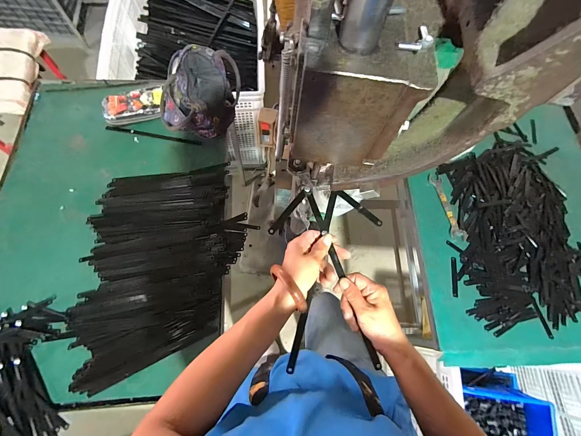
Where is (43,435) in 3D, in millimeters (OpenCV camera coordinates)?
(-530, 466, 567)

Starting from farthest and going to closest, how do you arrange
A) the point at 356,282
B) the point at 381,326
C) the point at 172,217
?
the point at 172,217 > the point at 356,282 > the point at 381,326

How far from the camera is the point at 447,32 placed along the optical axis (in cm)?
23.3

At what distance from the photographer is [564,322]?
668 mm

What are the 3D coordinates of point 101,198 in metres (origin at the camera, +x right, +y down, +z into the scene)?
(-0.550, -0.057, 0.768)

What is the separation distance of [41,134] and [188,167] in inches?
18.43

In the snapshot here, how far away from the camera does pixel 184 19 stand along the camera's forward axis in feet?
5.146

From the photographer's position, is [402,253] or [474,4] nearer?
[474,4]

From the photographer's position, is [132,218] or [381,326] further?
[132,218]

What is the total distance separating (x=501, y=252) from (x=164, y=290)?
2.972 ft

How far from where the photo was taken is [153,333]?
0.660 metres

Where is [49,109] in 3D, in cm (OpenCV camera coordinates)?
(-78.4, -35.2, 86.2)

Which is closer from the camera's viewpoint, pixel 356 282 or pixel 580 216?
pixel 356 282

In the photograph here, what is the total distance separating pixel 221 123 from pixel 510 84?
0.780 metres

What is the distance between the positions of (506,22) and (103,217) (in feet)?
2.927

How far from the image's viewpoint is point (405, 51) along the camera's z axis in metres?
0.207

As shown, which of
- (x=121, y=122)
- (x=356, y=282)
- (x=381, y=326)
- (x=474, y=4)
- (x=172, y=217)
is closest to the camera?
(x=474, y=4)

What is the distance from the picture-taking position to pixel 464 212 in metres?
0.752

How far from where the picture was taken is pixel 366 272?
1537 millimetres

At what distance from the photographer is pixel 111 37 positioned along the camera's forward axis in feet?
3.965

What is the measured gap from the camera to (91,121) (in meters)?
0.860

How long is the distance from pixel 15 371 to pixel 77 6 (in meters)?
2.528

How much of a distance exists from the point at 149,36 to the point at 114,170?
3.686 feet
